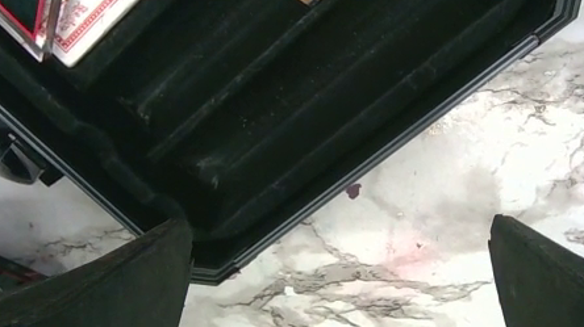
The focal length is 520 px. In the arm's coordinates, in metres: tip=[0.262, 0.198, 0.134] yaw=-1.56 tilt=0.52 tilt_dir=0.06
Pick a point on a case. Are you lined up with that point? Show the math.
Case: pixel (330, 82)
Where the gripper would land: (352, 142)
Offset right in the picture ≈ -0.011 m
Offset up in the picture ≈ 0.021 m
Picture right, in the arm's axes = (cos(yaw), sin(yaw)) = (cos(-1.56), sin(-1.56)) = (0.011, -1.000)
Picture up, in the arm's axes = (-sin(yaw), cos(yaw)) = (1.000, 0.011)
Move = offset right · picture right + offset up · picture up = -0.011 · (0.011, -1.000) + 0.021 · (1.000, 0.011) = (0.021, 0.011) m
New position = tip + move = (0.262, 0.198) + (0.021, 0.011) = (0.283, 0.209) m
Length of the move = √(0.021² + 0.011²) = 0.024 m
Lined up (within 0.02 m)? 0.024 ≥ 0.02, so no
